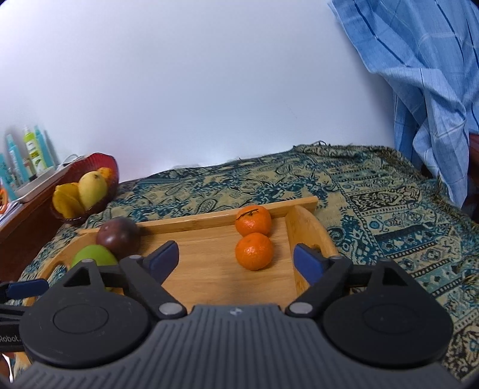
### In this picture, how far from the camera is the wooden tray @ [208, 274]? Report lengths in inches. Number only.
8.4

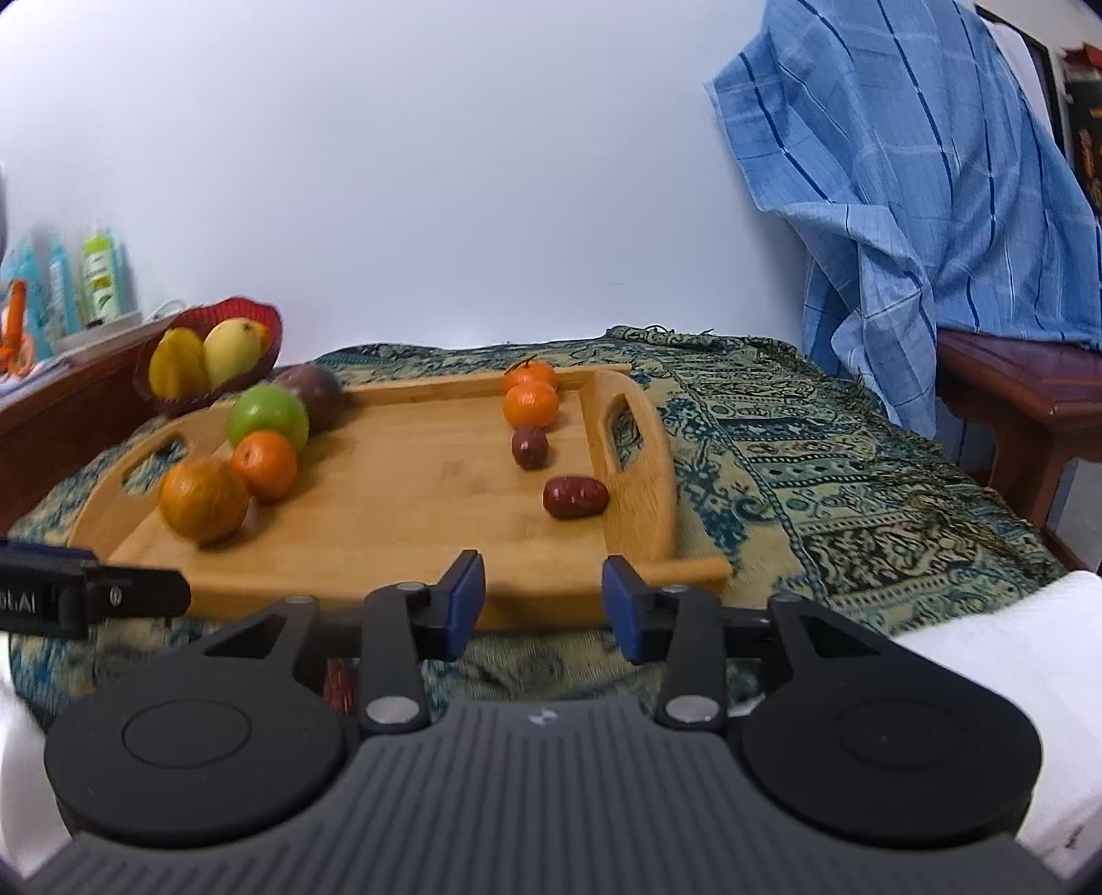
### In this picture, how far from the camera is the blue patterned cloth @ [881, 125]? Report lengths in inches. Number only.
18.6

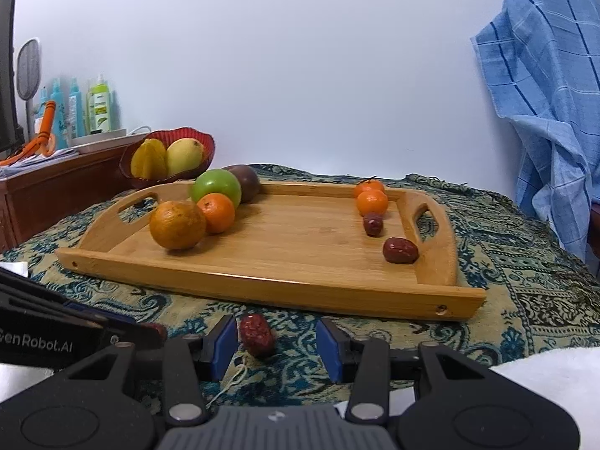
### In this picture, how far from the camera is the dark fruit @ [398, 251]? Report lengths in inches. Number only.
9.6

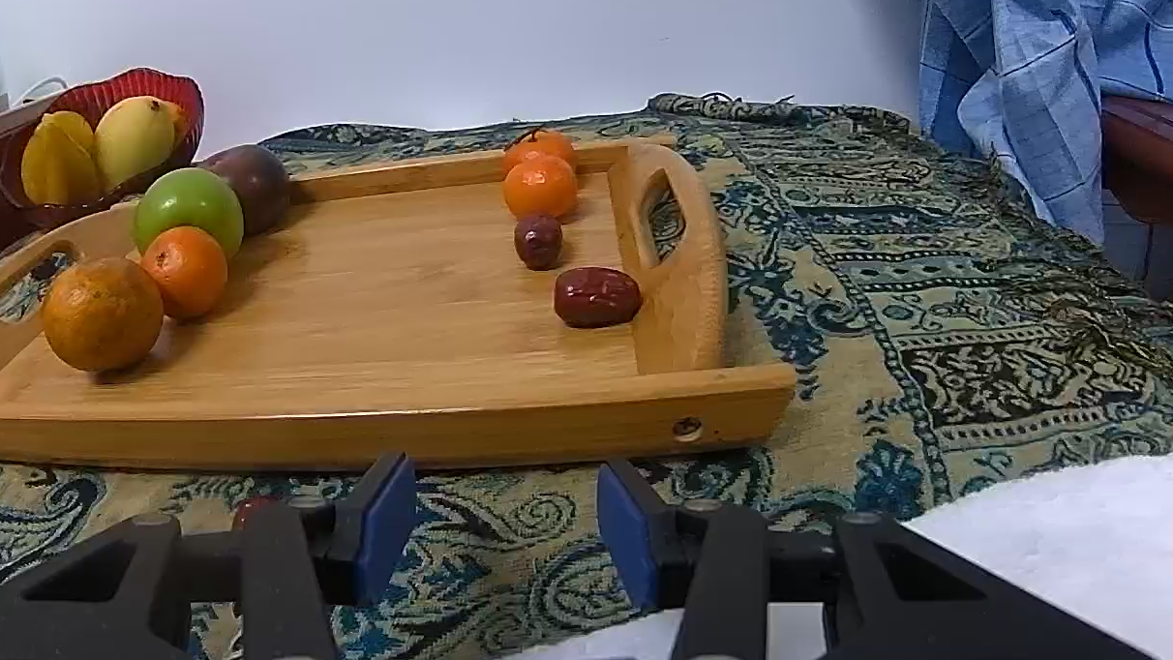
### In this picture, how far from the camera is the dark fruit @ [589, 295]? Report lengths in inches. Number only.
10.0

